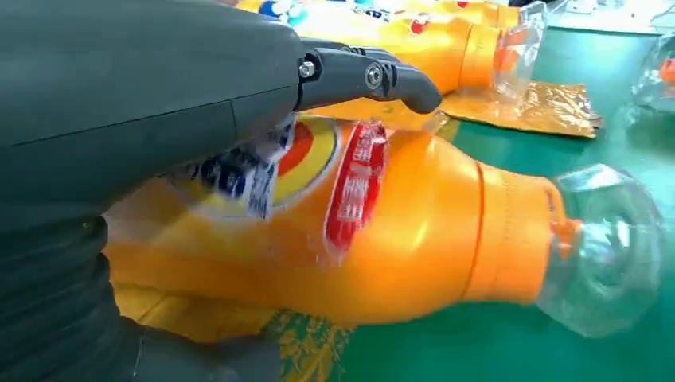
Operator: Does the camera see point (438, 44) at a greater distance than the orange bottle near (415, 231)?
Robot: yes
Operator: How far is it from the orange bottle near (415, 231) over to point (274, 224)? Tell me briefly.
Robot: roughly 4.9 cm
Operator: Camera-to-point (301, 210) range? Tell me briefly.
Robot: Estimated at 11.8 cm.
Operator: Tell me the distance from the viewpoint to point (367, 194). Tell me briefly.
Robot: 11.7 cm from the camera.
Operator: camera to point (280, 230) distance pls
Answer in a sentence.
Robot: Point (280, 230) sits about 12.0 cm away.
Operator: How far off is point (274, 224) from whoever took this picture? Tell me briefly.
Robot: Around 12.0 cm.
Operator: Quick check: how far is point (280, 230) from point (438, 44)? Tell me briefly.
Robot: 20.7 cm or so.
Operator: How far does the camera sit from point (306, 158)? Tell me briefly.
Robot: Roughly 11.9 cm.
